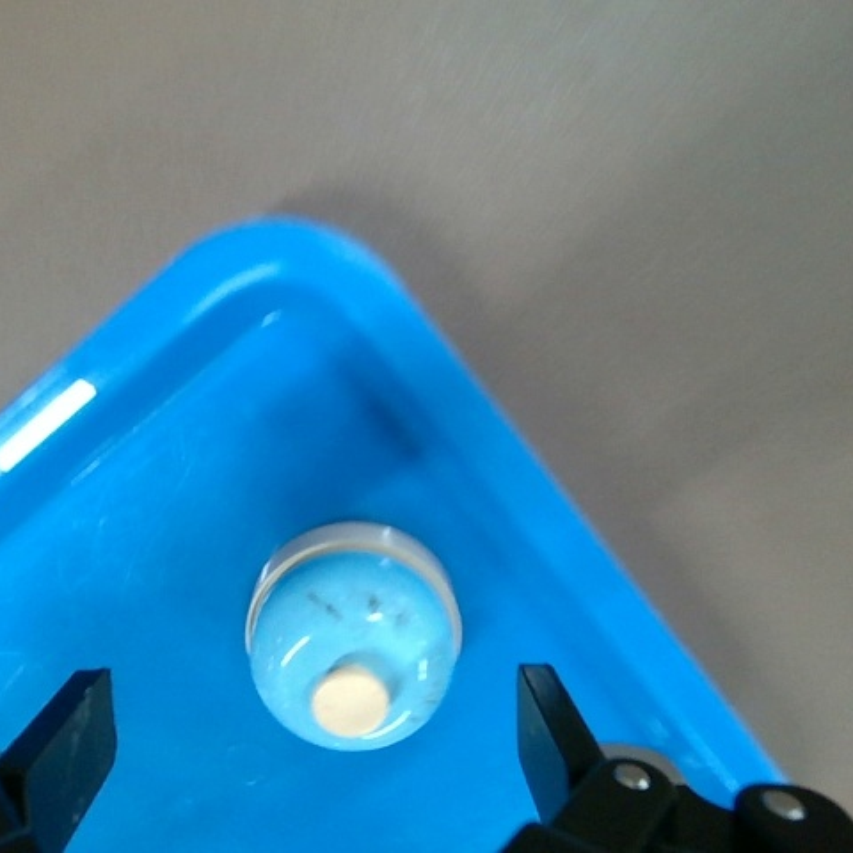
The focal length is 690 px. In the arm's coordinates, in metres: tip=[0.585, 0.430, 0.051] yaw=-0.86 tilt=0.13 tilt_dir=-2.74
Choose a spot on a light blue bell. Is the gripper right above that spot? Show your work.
Light blue bell: pixel (358, 631)
Going straight down, the gripper lands at: (321, 635)
Error right in the image ≈ 0.010 m
Error up in the image ≈ 0.002 m
Image right, in the arm's axes = (cos(yaw), sin(yaw)) = (cos(-0.86), sin(-0.86)) = (0.652, -0.758)
Image up, in the arm's axes = (-sin(yaw), cos(yaw)) = (0.758, 0.652)
Move = error right * image right + error up * image up = 0.010 * (0.652, -0.758) + 0.002 * (0.758, 0.652) = (0.008, -0.006) m
Target = tip + move = (0.585, 0.430) + (0.008, -0.006) = (0.593, 0.424) m
Length of the move = sqrt(0.008^2 + (-0.006)^2) = 0.010 m
Lined up (within 0.02 m)? 0.010 < 0.02, so yes
